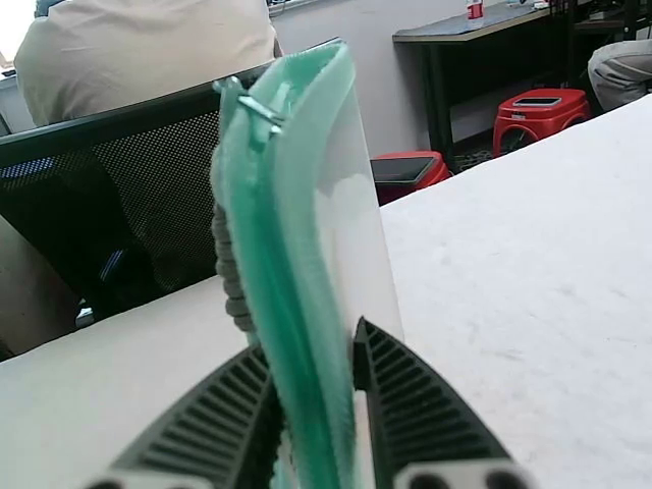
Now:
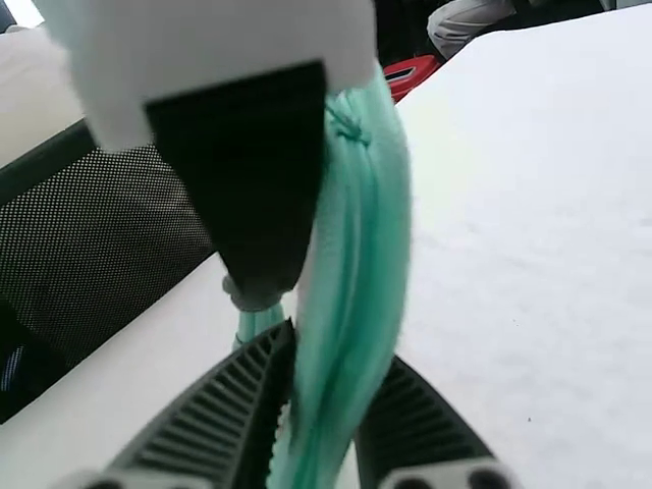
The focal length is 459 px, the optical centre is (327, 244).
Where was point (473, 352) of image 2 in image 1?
[591, 424]
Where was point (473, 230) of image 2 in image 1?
[614, 297]
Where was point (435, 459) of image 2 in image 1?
on the gripper
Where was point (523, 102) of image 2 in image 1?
out of view
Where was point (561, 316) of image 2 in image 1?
out of view
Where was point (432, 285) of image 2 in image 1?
[556, 339]
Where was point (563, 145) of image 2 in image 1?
out of view
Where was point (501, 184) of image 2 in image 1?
out of view
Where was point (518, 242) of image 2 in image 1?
out of view
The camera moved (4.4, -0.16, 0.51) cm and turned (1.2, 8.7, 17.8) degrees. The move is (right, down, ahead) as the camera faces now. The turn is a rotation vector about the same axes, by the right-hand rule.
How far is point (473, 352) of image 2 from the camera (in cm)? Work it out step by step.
In image 1: (591, 424)
Lens distortion: small
Corrected for the turn = (591, 424) rotated by (-1.2, -8.7, -17.8) degrees = (547, 348)
Parallax in x = 547 - 473 = 74 px
Pixels from centre = 547 - 327 = 220 px
Depth = (focal length · move right - pixels from centre · move ahead) / parallax = (459 · 4.4 - 220 · 0.51) / 74 = (2019.6 - 112.2) / 74 = 1907.4 / 74 = 25.8 cm
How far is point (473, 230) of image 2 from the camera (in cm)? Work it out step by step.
In image 1: (614, 297)
Lens distortion: small
Corrected for the turn = (614, 297) rotated by (-1.2, -8.7, -17.8) degrees = (529, 229)
Parallax in x = 529 - 473 = 56 px
Pixels from centre = 529 - 327 = 202 px
Depth = (focal length · move right - pixels from centre · move ahead) / parallax = (459 · 4.4 - 202 · 0.51) / 56 = (2019.6 - 103.02) / 56 = 1916.58 / 56 = 34.2 cm
